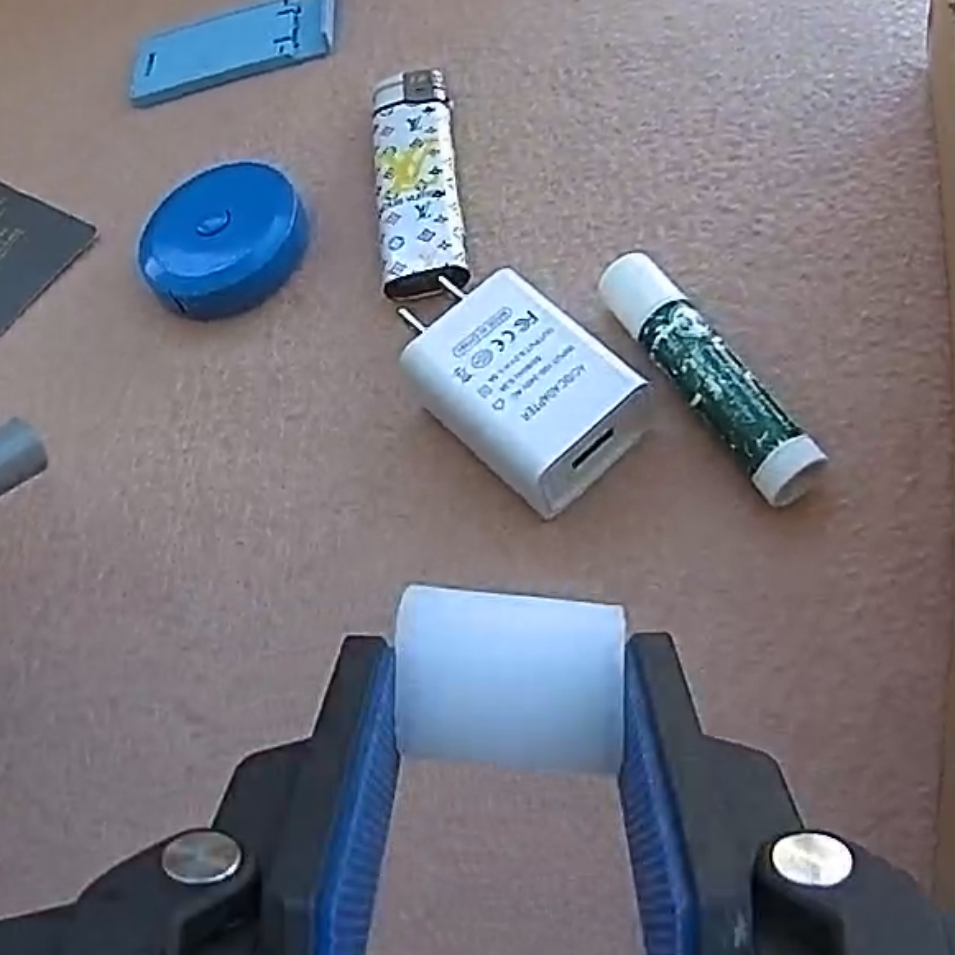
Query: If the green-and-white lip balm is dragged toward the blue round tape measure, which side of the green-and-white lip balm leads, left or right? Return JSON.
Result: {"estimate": "left"}
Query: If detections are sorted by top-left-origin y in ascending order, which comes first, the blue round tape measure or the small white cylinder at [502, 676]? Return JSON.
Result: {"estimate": "the blue round tape measure"}
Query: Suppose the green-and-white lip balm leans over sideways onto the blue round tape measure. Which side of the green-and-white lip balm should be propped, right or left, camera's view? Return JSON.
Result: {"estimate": "left"}
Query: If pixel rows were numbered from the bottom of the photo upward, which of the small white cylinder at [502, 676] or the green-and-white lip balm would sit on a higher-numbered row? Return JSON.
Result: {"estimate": "the green-and-white lip balm"}
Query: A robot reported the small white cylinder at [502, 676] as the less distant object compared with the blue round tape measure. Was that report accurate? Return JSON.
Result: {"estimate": "yes"}
